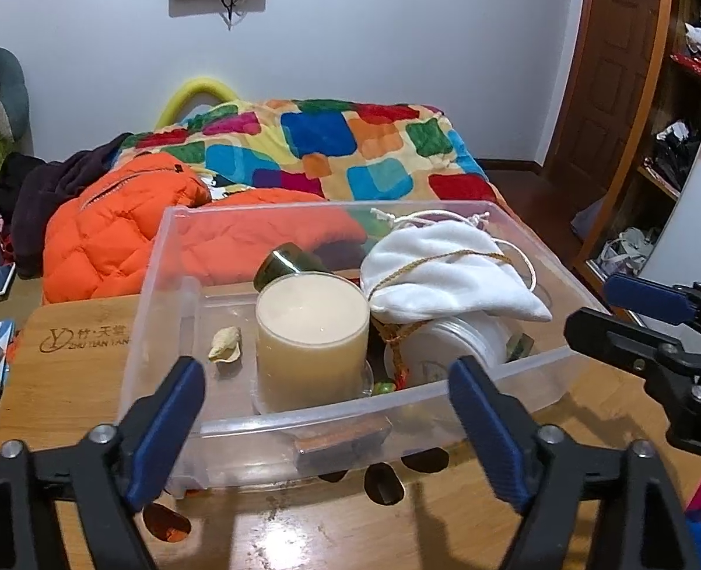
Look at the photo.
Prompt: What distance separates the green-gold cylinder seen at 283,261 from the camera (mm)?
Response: 221 mm

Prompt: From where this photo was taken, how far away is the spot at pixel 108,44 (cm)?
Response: 99.3 cm

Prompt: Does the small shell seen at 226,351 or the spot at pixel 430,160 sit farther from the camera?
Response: The spot at pixel 430,160

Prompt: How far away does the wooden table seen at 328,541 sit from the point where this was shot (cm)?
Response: 14.0 cm

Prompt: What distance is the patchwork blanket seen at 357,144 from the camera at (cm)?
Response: 74.2 cm

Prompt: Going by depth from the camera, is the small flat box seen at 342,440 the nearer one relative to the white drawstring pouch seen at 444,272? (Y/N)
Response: Y

